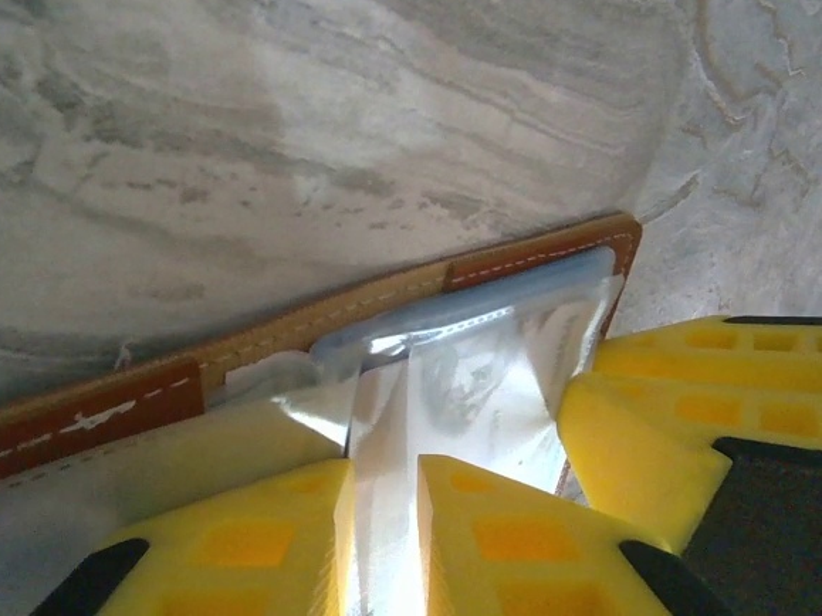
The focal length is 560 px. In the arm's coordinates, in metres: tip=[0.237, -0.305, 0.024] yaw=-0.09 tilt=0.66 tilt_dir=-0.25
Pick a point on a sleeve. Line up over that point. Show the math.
Sleeve: pixel (389, 405)
Going straight down, the gripper lands at: (375, 478)
Offset right in the image ≈ 0.004 m
Offset up in the image ≈ 0.013 m
Image right, in the arm's axes = (cos(yaw), sin(yaw)) = (cos(-0.09), sin(-0.09)) = (0.996, -0.090)
Image up, in the arm's axes = (-sin(yaw), cos(yaw)) = (0.090, 0.996)
Move = offset right × image right + offset up × image up = 0.004 × (0.996, -0.090) + 0.013 × (0.090, 0.996) = (0.005, 0.013) m
Target = tip + move = (0.237, -0.305) + (0.005, 0.013) = (0.242, -0.292) m
Length of the move = √(0.005² + 0.013²) = 0.014 m
Already lined up (within 0.02 m)? 0.014 < 0.02, so yes
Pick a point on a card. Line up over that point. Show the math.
Card: pixel (470, 379)
Going straight down, the gripper lands at: (375, 478)
Offset right in the image ≈ 0.021 m
Offset up in the image ≈ 0.010 m
Image right, in the arm's axes = (cos(yaw), sin(yaw)) = (cos(-0.09), sin(-0.09)) = (0.996, -0.090)
Image up, in the arm's axes = (-sin(yaw), cos(yaw)) = (0.090, 0.996)
Move = offset right × image right + offset up × image up = 0.021 × (0.996, -0.090) + 0.010 × (0.090, 0.996) = (0.022, 0.008) m
Target = tip + move = (0.237, -0.305) + (0.022, 0.008) = (0.259, -0.297) m
Length of the move = √(0.022² + 0.008²) = 0.023 m
Already lined up (within 0.02 m)? 0.023 ≥ 0.02, so no
